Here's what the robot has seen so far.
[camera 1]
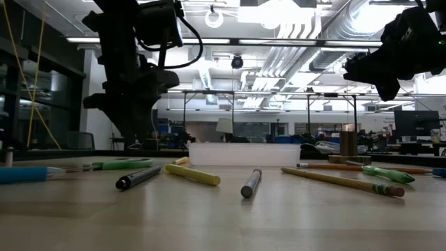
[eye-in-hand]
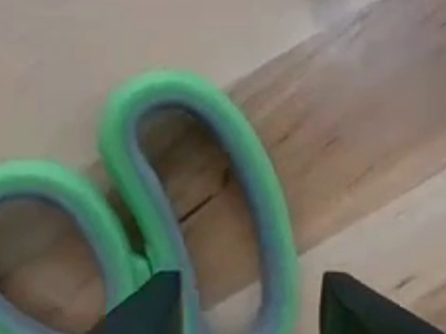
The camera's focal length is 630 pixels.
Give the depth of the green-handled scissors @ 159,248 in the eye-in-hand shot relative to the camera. 13.7 centimetres.
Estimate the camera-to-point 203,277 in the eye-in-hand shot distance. 14.6 centimetres.
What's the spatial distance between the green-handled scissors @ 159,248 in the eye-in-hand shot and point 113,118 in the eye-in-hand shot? Approximately 3.0 centimetres.
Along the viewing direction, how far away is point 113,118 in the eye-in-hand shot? 13.2 centimetres, roughly.
